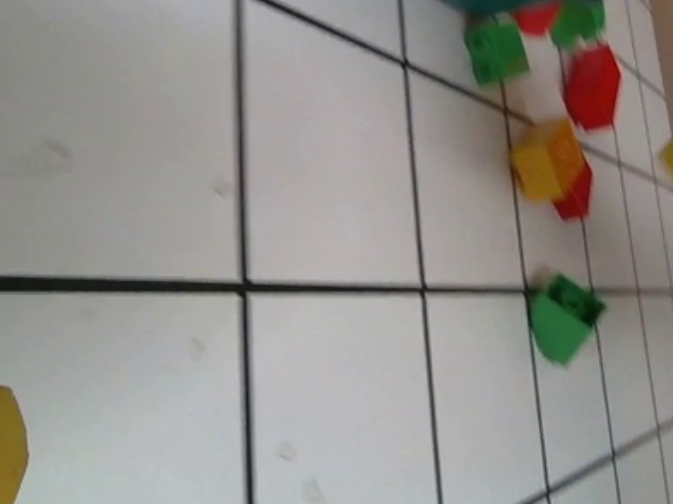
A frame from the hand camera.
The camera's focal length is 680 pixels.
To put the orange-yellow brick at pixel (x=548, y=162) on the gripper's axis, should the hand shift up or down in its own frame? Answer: Down.
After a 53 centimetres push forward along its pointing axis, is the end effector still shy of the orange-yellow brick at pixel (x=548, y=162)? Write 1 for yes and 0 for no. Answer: 0
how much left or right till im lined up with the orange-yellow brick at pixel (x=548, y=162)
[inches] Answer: Right 4.1 inches.
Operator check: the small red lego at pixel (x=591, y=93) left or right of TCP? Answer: Right.
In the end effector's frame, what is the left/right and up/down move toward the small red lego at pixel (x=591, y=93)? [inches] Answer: Right 6.4 inches / down 3.2 inches.
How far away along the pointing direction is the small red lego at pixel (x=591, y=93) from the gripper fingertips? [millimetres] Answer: 365 millimetres.
